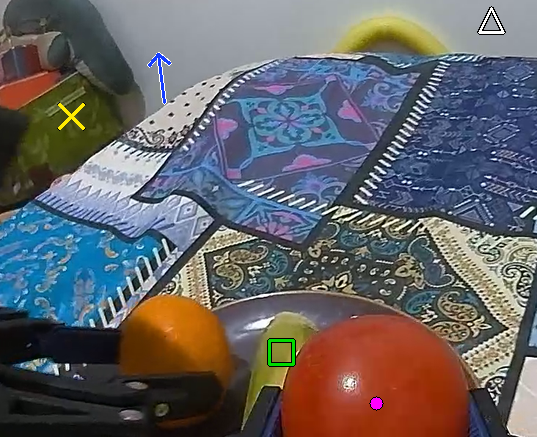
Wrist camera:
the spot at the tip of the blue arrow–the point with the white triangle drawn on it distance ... 1.03 m
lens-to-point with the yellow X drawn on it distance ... 1.42 m
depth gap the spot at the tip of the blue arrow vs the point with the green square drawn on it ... 1.25 m
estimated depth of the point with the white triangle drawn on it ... 1.00 m
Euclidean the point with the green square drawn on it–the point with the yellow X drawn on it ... 1.46 m
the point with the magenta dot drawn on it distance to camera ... 0.09 m
